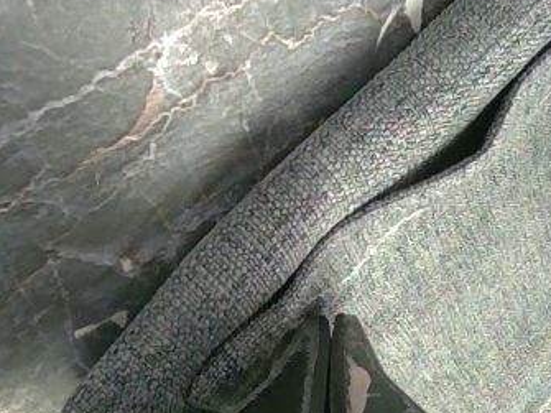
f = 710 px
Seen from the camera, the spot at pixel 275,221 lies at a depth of 119 mm.
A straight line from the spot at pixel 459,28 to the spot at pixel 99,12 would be 67 mm long.
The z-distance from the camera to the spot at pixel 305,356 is 114 mm.
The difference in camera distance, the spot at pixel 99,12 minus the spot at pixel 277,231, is -31 mm.
